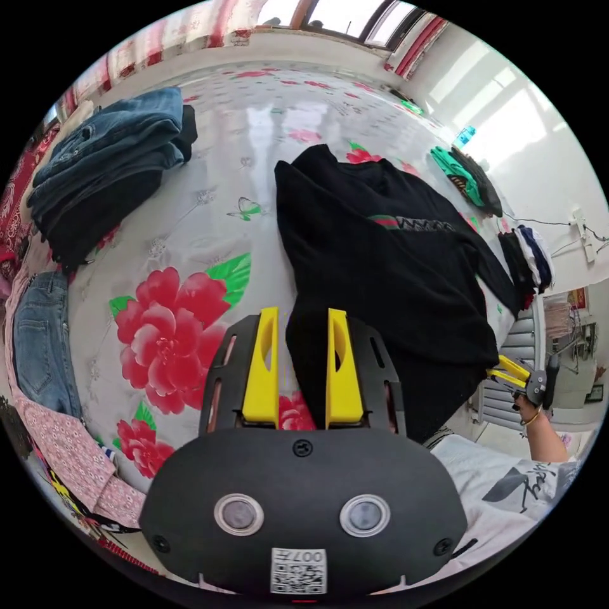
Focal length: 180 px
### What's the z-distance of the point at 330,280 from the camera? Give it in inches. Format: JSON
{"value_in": 9.7}

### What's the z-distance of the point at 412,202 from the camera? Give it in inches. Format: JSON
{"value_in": 12.4}

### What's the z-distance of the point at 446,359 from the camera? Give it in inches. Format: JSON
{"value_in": 9.8}

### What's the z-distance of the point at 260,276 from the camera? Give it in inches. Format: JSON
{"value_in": 9.1}

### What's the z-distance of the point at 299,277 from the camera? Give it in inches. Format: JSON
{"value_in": 9.4}

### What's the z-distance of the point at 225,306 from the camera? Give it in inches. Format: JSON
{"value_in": 8.5}

